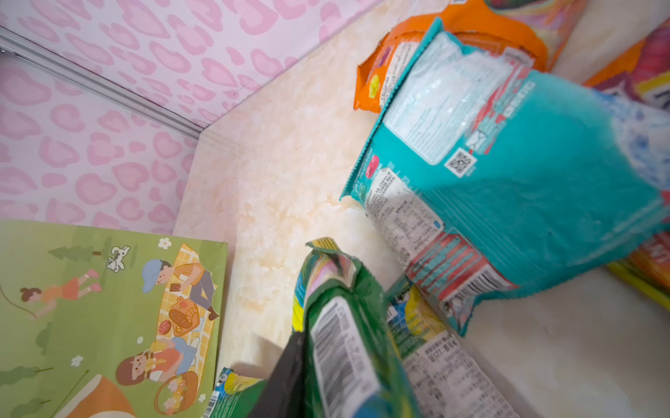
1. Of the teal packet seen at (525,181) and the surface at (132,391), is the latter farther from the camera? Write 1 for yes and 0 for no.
1
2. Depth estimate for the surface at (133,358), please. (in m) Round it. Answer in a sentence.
The camera sees the surface at (133,358) at a depth of 0.24 m.
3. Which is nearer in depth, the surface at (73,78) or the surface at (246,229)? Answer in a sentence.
Depth-wise, of the surface at (73,78) and the surface at (246,229), the nearer is the surface at (246,229).
